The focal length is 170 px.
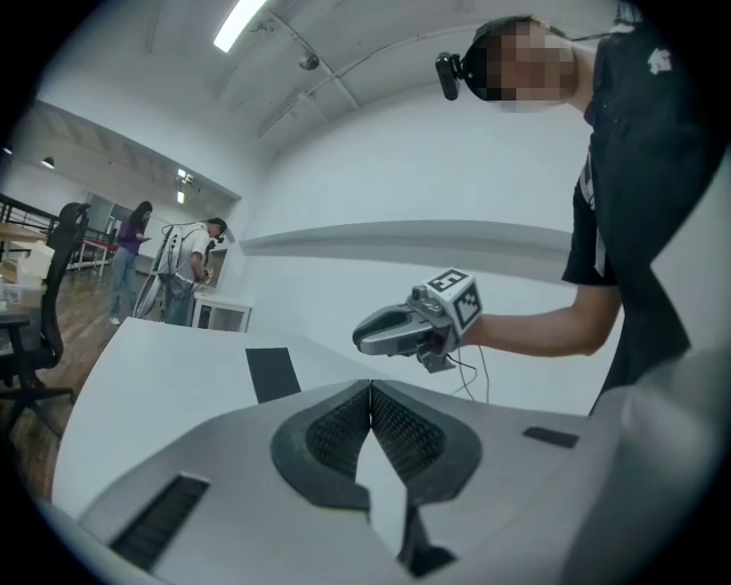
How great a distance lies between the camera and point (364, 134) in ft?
3.679

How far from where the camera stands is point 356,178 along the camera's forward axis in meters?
1.020

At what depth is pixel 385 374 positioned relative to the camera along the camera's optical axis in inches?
32.48

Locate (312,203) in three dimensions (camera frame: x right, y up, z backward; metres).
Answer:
(-0.420, 0.683, -1.215)

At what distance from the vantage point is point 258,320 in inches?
61.27

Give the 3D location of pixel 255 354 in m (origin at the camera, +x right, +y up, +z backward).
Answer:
(-0.240, -0.135, -0.322)

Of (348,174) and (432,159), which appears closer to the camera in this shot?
(432,159)

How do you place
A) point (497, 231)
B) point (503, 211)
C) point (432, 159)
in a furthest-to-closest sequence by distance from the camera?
point (432, 159)
point (497, 231)
point (503, 211)

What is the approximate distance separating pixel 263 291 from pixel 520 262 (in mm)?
1998

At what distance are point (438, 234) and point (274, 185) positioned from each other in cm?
209.6

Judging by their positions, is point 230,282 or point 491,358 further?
point 230,282

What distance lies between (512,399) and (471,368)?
0.759ft

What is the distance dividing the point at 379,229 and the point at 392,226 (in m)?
0.086

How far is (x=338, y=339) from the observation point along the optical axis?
1.019 m

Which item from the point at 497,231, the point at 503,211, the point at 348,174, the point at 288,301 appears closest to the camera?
the point at 503,211

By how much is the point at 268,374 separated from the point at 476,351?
75.8 centimetres

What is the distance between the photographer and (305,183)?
4.508 ft

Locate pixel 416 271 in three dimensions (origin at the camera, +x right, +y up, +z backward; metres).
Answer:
(0.251, 0.106, -0.852)

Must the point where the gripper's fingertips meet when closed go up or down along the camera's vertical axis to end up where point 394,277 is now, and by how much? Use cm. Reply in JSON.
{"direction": "up", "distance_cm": 13.4}

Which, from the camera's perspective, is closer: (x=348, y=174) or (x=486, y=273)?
(x=486, y=273)

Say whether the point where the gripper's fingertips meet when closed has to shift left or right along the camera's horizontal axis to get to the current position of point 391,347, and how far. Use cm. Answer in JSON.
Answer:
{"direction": "right", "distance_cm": 2.3}

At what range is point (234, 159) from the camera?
68.75 inches

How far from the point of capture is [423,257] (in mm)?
847

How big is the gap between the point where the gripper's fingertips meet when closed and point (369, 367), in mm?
838

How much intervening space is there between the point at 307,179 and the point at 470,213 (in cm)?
141.3

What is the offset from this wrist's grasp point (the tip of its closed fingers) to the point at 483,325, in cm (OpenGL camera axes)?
(19.0, -0.2, -14.8)

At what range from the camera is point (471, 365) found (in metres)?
0.645
